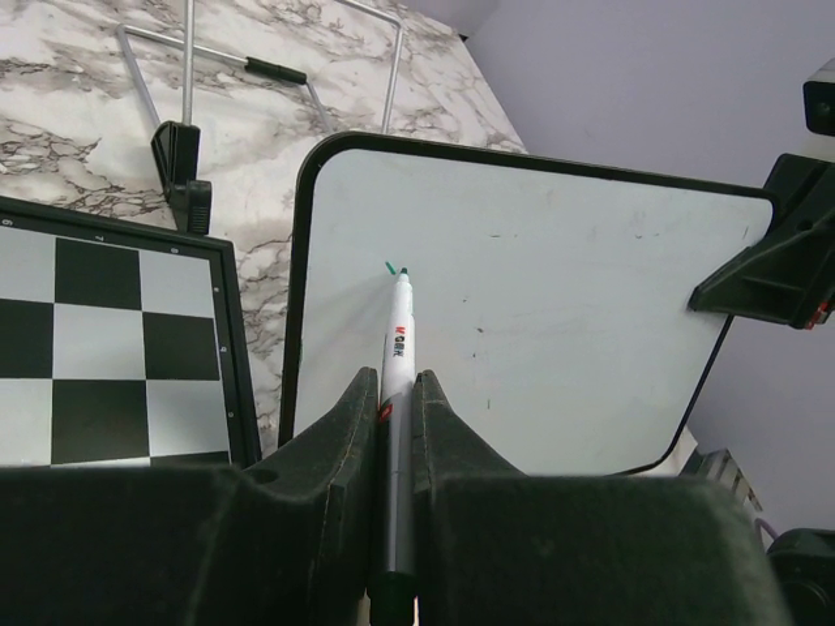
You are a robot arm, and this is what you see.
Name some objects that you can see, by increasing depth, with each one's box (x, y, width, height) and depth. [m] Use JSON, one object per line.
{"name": "black and white checkerboard", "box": [0, 219, 237, 247], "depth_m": 0.226}
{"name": "whiteboard", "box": [279, 134, 493, 341], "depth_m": 0.264}

